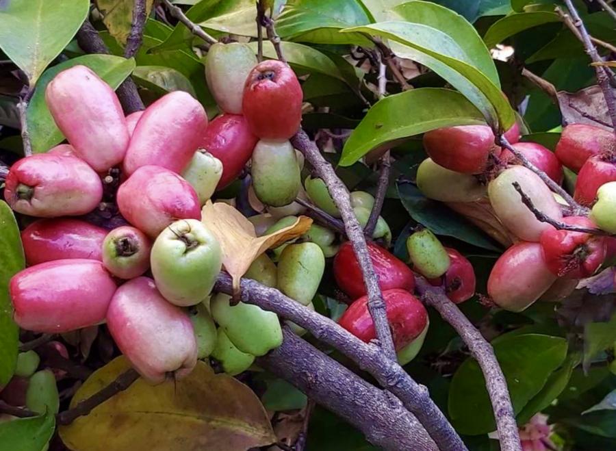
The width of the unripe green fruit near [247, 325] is 0.015 metres.
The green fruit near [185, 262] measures 0.021 metres across.
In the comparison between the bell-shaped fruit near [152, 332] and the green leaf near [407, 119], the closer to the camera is the bell-shaped fruit.
